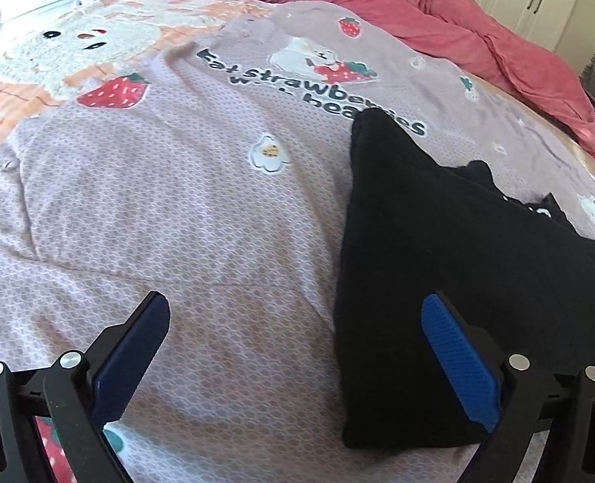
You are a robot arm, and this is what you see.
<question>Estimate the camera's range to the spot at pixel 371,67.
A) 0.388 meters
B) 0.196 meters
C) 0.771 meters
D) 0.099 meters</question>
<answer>A</answer>
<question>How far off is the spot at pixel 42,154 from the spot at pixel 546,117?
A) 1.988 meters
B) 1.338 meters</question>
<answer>B</answer>
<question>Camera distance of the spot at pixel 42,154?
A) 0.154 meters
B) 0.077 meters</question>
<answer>A</answer>
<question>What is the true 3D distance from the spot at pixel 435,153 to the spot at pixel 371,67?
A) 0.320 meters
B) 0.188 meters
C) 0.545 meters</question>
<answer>B</answer>
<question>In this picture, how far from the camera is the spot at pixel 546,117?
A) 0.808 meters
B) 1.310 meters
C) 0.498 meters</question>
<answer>A</answer>
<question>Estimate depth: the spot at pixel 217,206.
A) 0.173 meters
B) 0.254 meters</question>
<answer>A</answer>
